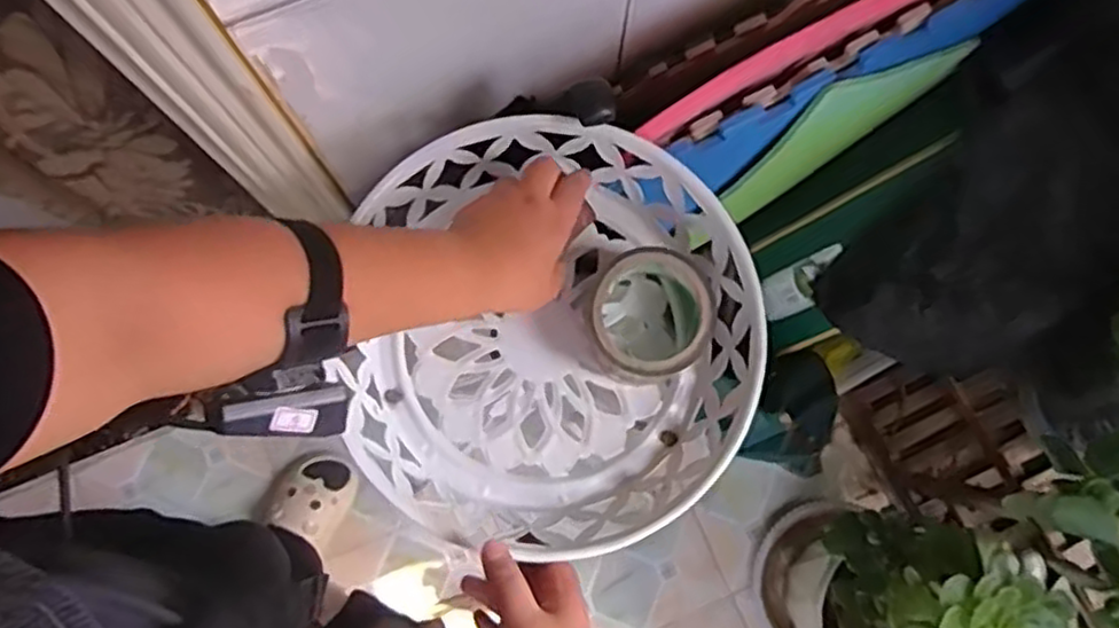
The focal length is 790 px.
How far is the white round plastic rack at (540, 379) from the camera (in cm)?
59.4
